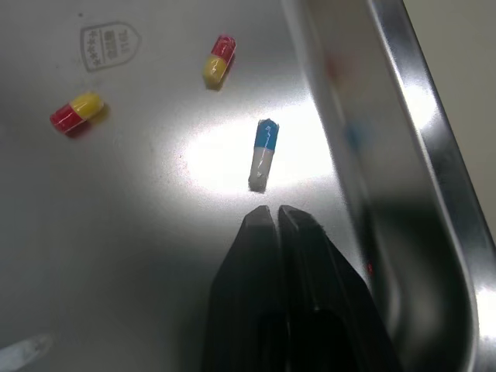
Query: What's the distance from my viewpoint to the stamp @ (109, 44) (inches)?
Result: Somewhere near 4.8 in.
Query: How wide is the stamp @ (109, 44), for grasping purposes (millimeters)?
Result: Something like 25 mm.
